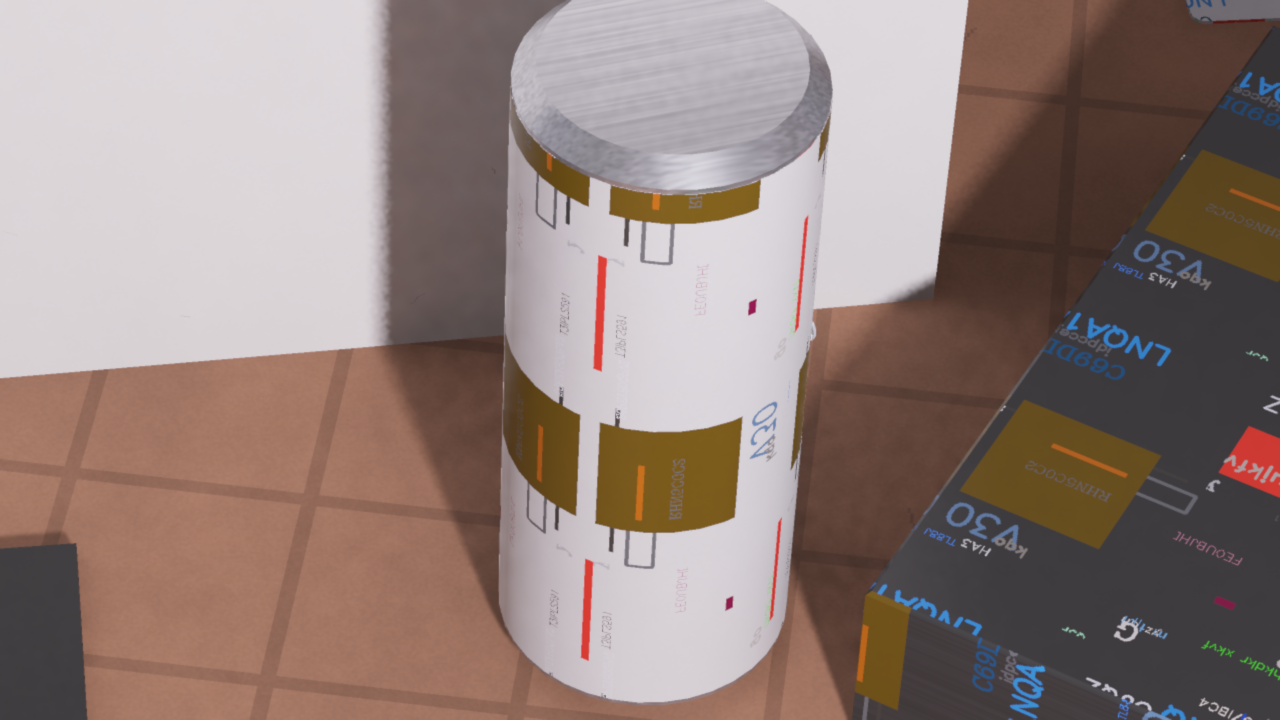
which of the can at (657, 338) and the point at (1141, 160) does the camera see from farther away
point at (1141, 160)

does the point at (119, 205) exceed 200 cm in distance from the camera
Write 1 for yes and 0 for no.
0

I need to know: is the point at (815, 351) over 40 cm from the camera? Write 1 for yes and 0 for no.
1

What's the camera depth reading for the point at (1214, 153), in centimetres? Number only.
86.4

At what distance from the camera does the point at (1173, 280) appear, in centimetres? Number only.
83.8

